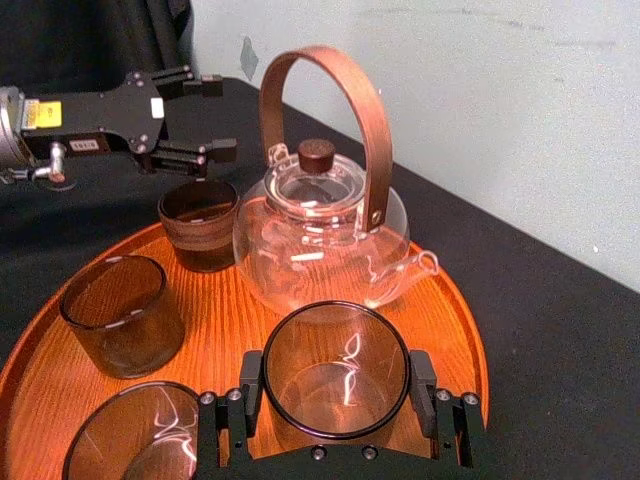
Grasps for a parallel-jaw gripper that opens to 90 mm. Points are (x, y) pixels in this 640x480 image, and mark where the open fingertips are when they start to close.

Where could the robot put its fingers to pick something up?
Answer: [[60, 349], [187, 289]]

